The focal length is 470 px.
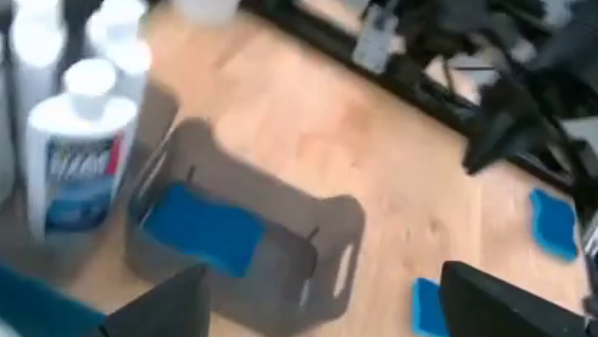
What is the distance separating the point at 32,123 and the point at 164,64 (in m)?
0.315

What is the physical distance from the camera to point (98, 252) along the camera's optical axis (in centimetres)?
39.7

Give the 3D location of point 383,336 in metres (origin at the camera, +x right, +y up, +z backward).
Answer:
(0.085, -0.170, -0.467)

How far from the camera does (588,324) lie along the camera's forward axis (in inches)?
2.85

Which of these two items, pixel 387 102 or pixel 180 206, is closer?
pixel 180 206

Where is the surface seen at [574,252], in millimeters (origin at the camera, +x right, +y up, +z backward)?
(395, -121, -675)

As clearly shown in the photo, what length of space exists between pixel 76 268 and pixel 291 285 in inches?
7.79

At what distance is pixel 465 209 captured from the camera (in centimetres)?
64.7

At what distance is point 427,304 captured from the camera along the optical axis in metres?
0.504

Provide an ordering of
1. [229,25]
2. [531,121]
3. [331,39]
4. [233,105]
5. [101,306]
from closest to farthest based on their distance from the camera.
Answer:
[101,306] → [531,121] → [233,105] → [229,25] → [331,39]

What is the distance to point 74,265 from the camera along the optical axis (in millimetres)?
381

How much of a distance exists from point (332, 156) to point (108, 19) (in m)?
0.342

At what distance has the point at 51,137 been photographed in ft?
0.933

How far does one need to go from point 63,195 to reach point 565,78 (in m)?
0.409

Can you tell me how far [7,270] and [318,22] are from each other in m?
0.593

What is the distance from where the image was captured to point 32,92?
0.304 metres

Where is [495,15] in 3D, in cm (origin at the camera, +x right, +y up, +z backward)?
(16.1, 12.5, -39.5)

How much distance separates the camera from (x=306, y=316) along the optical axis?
0.365 metres

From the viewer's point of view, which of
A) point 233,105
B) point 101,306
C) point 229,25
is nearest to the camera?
point 101,306

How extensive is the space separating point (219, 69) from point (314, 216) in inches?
9.90

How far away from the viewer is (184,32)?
62.9 cm

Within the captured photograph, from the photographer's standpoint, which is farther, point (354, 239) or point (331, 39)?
point (331, 39)
